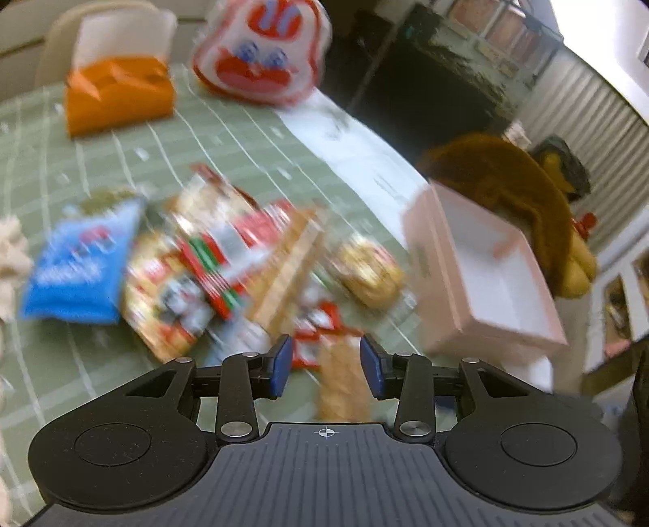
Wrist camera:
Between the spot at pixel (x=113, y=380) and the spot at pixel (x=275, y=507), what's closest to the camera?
the spot at pixel (x=275, y=507)
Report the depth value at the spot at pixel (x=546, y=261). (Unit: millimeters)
approx. 560 millimeters
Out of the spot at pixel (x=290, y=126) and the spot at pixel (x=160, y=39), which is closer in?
the spot at pixel (x=160, y=39)
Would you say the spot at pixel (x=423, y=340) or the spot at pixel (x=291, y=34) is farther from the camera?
the spot at pixel (x=291, y=34)
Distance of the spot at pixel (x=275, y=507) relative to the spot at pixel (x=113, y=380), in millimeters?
approx. 186 millimeters
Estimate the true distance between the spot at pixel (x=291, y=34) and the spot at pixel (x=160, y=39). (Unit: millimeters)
approx. 196 millimeters
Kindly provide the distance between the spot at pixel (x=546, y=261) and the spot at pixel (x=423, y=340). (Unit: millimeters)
approx. 501 millimeters
